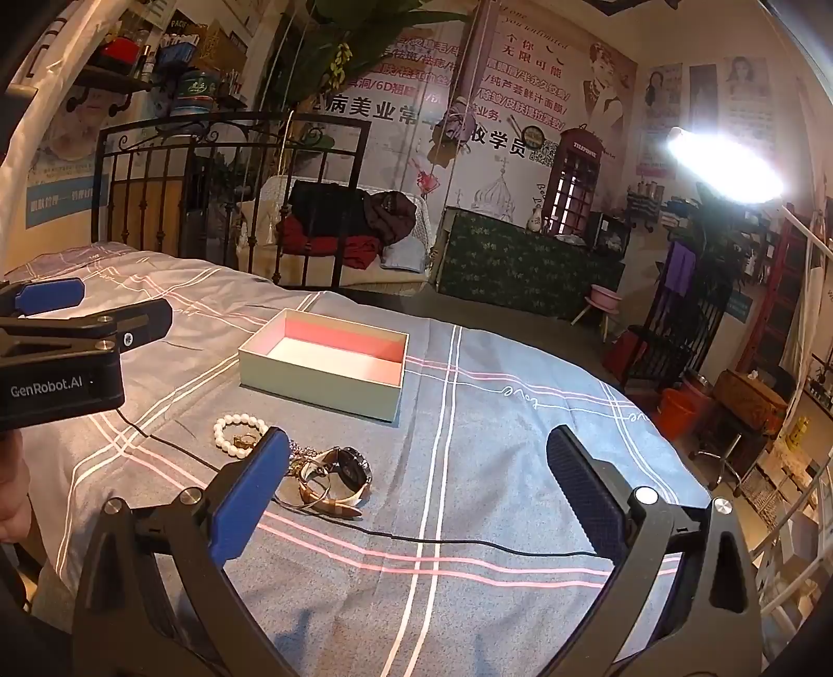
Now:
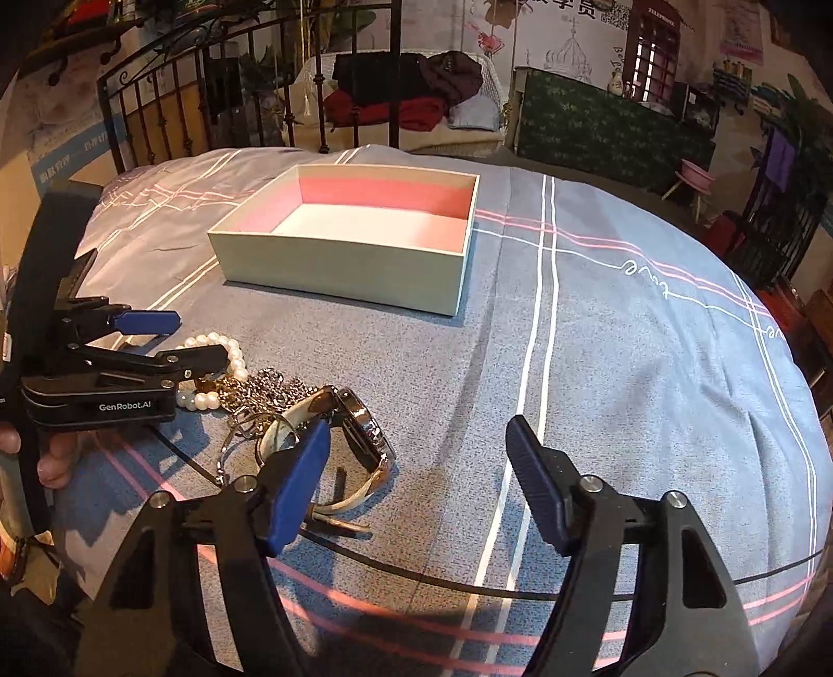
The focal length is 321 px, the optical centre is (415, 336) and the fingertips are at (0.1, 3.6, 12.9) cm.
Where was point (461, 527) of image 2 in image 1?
[407, 516]
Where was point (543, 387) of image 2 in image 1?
[444, 457]
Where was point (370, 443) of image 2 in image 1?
[362, 471]
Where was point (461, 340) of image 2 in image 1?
[397, 434]
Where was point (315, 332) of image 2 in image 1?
[313, 425]
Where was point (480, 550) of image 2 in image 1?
[419, 525]
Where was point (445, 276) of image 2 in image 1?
[388, 399]
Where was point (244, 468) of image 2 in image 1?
[284, 489]
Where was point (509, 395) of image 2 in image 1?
[426, 461]
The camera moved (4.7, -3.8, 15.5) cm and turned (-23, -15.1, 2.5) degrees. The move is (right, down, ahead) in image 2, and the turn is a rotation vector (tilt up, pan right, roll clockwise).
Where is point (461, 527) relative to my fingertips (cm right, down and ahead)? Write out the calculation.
In image 1: (407, 516)
Lens distortion: large, but it has little effect on this depth
Corrected for the turn = (407, 516) rotated by (23, 15.1, -2.5) degrees = (494, 372)
Disparity in y = 372 - 527 = -155 px
Pixels from centre = 372 - 336 = 36 px
Depth = (focal length · move down - pixels from centre · move ahead) / disparity = (321 · (-3.8) - 36 · 15.5) / (-155) = (-1219.8 - 558) / (-155) = -1777.8 / (-155) = 11.5 cm
Right of the camera ≈ 1.9 cm
Down from the camera ≈ 7.9 cm
From the fingertips = (right, down, depth) - fingertips = (1.9, 7.9, 11.5) - (0.1, 3.6, 12.9) = (1.8, 4.3, -1.4) cm
Between the fingers? no
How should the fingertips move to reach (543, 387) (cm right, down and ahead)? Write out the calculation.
In image 1: (444, 457)
Lens distortion: too large to triangulate
Estimated depth ≈ 18.0 cm
Right of the camera ≈ 7.6 cm
Down from the camera ≈ 3.1 cm
From the fingertips = (right, down, depth) - fingertips = (7.6, 3.1, 18.0) - (0.1, 3.6, 12.9) = (7.5, -0.5, 5.1) cm
Between the fingers? no
